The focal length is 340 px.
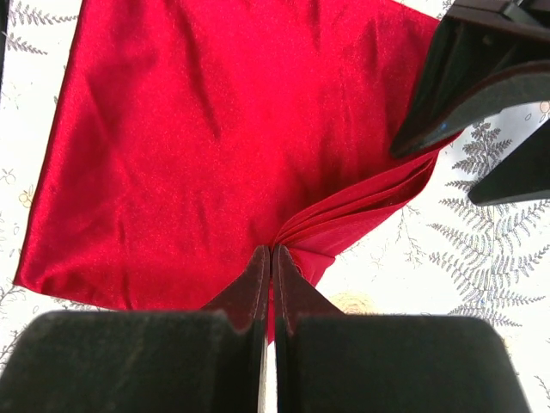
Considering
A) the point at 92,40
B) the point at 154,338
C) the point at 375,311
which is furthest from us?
the point at 375,311

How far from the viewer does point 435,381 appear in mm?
30

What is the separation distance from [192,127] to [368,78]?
4.52 inches

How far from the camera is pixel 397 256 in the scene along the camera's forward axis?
0.761 feet

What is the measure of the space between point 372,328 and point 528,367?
304 mm

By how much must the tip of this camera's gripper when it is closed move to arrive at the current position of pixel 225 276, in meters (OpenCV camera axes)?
(-0.030, 0.023, 0.065)

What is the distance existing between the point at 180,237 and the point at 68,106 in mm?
102

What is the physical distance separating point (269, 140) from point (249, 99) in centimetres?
2.8

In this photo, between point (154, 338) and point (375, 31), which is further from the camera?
point (375, 31)

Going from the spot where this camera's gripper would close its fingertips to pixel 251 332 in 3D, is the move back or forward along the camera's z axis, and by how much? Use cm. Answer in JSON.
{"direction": "back", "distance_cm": 10.7}

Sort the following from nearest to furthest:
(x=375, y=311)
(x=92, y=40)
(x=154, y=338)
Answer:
(x=154, y=338) → (x=92, y=40) → (x=375, y=311)

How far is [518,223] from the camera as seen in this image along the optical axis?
24.1 centimetres

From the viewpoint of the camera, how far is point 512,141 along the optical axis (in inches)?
9.22

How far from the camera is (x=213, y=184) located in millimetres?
209

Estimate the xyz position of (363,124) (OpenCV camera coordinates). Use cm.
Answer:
(5.7, -5.5, 21.8)

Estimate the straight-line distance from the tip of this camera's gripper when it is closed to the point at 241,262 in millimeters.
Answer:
71

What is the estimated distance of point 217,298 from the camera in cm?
8.8

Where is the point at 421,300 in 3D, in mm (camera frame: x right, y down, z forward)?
(103, 64, 237)

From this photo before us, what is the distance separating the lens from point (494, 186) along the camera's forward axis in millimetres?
217

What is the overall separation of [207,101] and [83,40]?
0.262 ft

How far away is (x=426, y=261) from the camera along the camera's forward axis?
0.770 feet

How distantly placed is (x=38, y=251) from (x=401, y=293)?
237 millimetres

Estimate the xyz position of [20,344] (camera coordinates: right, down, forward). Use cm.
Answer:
(-2.5, 1.3, 3.3)

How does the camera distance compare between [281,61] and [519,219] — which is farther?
[519,219]

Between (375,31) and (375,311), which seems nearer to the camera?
(375,31)

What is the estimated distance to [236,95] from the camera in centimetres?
20.6

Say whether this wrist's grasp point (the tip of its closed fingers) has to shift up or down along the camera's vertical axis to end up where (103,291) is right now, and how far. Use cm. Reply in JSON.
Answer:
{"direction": "down", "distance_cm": 3.1}
